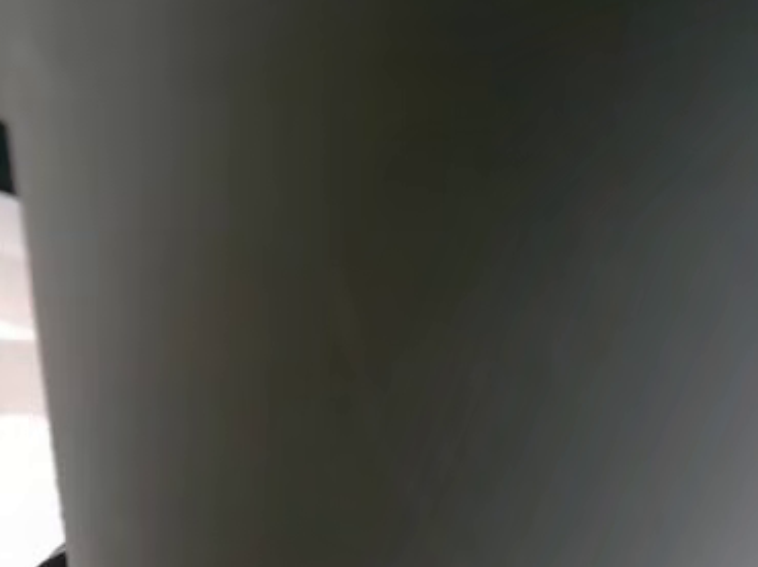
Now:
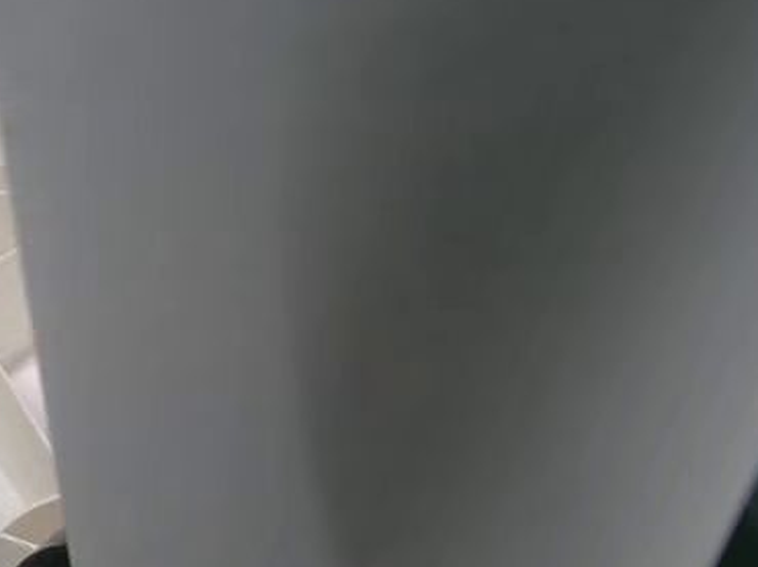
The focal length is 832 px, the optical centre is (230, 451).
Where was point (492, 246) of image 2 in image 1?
out of view
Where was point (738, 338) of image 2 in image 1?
out of view
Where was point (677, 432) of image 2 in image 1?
out of view
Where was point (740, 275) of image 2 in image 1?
out of view
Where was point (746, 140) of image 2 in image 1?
out of view
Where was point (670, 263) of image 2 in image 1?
out of view
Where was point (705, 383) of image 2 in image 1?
out of view
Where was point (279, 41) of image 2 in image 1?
out of view
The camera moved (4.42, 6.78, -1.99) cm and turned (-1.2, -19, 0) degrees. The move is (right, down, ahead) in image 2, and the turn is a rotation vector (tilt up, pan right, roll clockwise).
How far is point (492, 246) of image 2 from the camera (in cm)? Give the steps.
Match in image 1: out of view, so can't triangulate
Depth: about 4.6 cm
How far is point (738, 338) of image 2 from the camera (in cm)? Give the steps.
Match in image 1: out of view, so can't triangulate
Depth: about 5.0 cm
